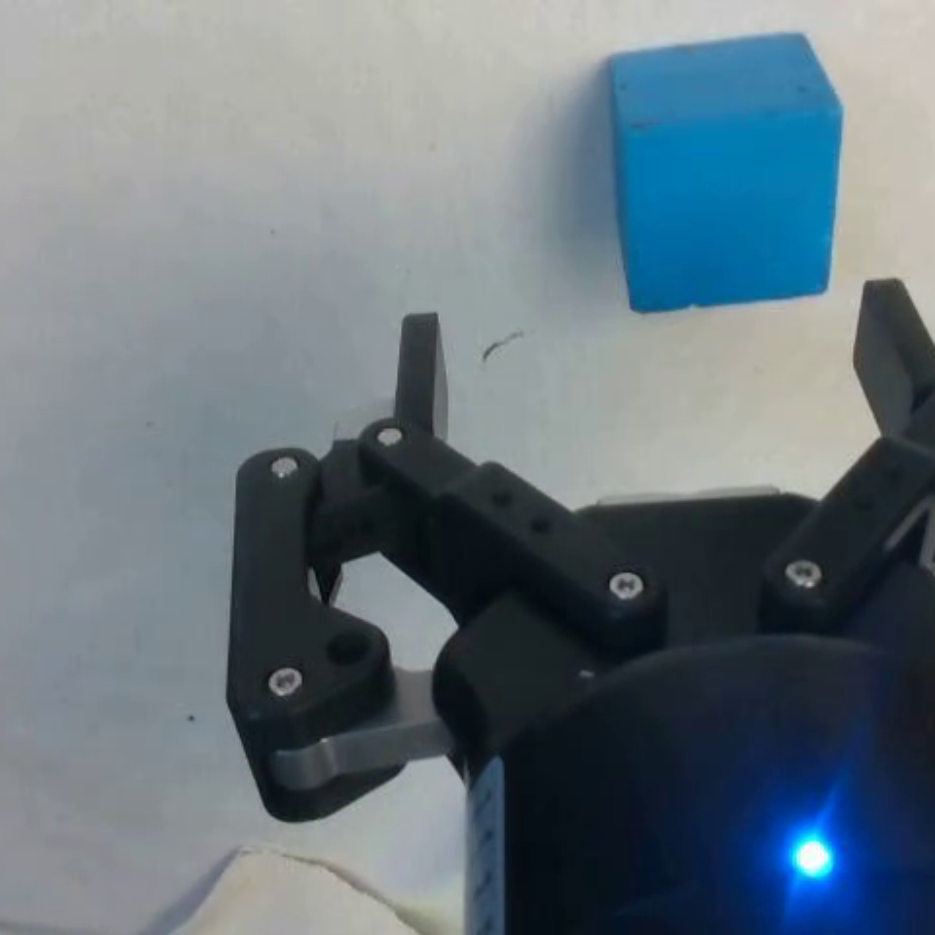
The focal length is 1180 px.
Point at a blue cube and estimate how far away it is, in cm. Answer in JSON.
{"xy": [725, 172], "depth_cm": 27.8}
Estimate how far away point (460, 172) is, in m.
0.332
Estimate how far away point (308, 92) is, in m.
0.319
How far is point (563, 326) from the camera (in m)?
0.363
